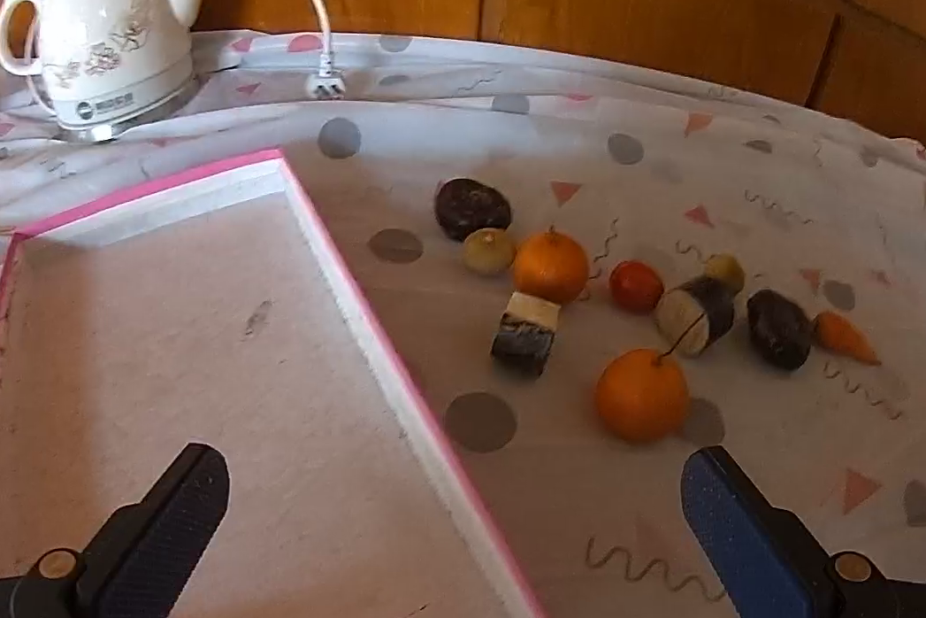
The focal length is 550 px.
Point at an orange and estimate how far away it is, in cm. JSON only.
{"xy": [642, 396], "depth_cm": 21.1}
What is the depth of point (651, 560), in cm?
18.4
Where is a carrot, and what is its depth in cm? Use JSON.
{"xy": [838, 336], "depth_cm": 27.1}
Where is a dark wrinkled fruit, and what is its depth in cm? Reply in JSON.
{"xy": [465, 208], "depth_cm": 30.9}
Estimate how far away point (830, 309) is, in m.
0.306
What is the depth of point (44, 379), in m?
0.216
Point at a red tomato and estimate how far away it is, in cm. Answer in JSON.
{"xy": [637, 288], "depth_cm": 27.8}
